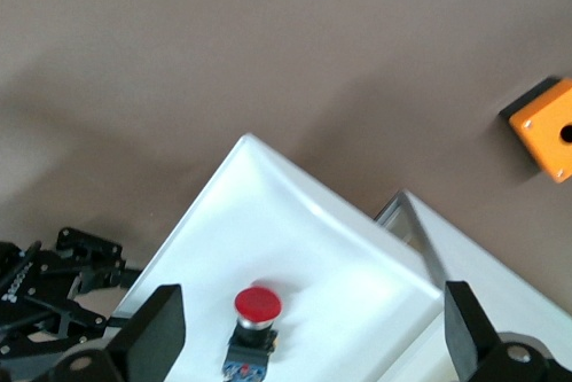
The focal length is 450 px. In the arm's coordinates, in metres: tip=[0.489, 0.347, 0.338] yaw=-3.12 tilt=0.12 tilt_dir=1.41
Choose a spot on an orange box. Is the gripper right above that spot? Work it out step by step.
Orange box: at (564, 132)
Spot straight below the gripper: (336, 112)
Error right in the picture ~ 0.230 m
Error up in the picture ~ -0.013 m
Picture right, in the arm's axes = (cos(yaw), sin(yaw)) = (cos(-3.12), sin(-3.12)) = (-1.000, -0.022)
Picture up, in the arm's axes = (-sin(yaw), cos(yaw)) = (0.022, -1.000)
Move = error right * picture right + error up * picture up = 0.230 * (-1.000, -0.022) + (-0.013) * (0.022, -1.000) = (-0.230, 0.008) m
Target = tip + move = (0.489, 0.347) + (-0.230, 0.008) = (0.259, 0.355) m
Length of the move = sqrt((-0.230)**2 + 0.008**2) = 0.230 m
Lined up (within 0.02 m)? 0.230 >= 0.02, so no
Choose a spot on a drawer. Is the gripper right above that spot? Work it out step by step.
Drawer: at (272, 220)
Spot straight below the gripper: (336, 112)
Error right in the picture ~ -0.050 m
Error up in the picture ~ -0.061 m
Picture right, in the arm's axes = (cos(yaw), sin(yaw)) = (cos(-3.12), sin(-3.12)) = (-1.000, -0.022)
Picture up, in the arm's axes = (-sin(yaw), cos(yaw)) = (0.022, -1.000)
Move = error right * picture right + error up * picture up = -0.050 * (-1.000, -0.022) + (-0.061) * (0.022, -1.000) = (0.049, 0.062) m
Target = tip + move = (0.489, 0.347) + (0.049, 0.062) = (0.538, 0.409) m
Length of the move = sqrt(0.049**2 + 0.062**2) = 0.079 m
Lined up (within 0.02 m)? 0.079 >= 0.02, so no
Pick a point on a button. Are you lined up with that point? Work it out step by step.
Button: at (256, 310)
Spot straight below the gripper: (336, 112)
Error right in the picture ~ -0.061 m
Error up in the picture ~ -0.123 m
Picture right, in the arm's axes = (cos(yaw), sin(yaw)) = (cos(-3.12), sin(-3.12)) = (-1.000, -0.022)
Picture up, in the arm's axes = (-sin(yaw), cos(yaw)) = (0.022, -1.000)
Move = error right * picture right + error up * picture up = -0.061 * (-1.000, -0.022) + (-0.123) * (0.022, -1.000) = (0.058, 0.124) m
Target = tip + move = (0.489, 0.347) + (0.058, 0.124) = (0.547, 0.471) m
Length of the move = sqrt(0.058**2 + 0.124**2) = 0.137 m
Lined up (within 0.02 m)? 0.137 >= 0.02, so no
